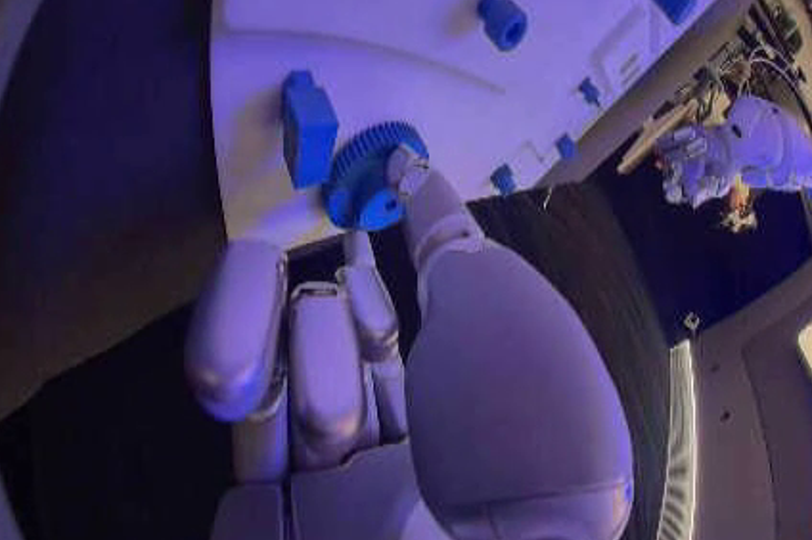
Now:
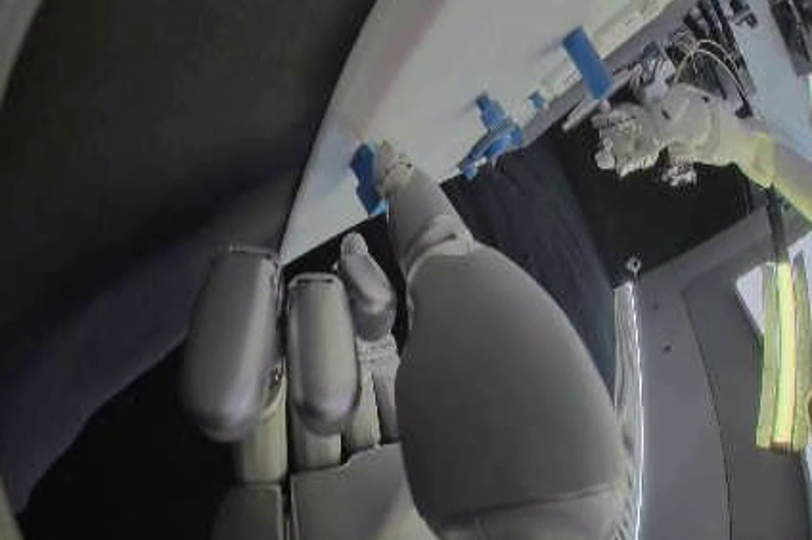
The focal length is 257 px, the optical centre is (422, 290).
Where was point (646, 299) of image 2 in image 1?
[704, 359]
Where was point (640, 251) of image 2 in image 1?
[699, 306]
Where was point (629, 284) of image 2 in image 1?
[686, 342]
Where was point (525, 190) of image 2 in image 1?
[579, 239]
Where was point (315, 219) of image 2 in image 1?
[263, 208]
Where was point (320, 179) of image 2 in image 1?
[237, 133]
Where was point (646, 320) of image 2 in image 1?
[704, 383]
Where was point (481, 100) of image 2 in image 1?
[488, 6]
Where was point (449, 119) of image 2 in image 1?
[439, 43]
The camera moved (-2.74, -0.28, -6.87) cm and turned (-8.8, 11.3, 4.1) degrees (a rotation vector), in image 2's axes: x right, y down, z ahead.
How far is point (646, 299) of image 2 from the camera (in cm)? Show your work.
Match in image 1: (704, 359)
Lens distortion: too large to triangulate
Depth by eye ≈ 208.4 cm
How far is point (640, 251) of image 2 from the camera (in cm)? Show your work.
Match in image 1: (699, 306)
Lens distortion: too large to triangulate
Depth by eye ≈ 221.6 cm
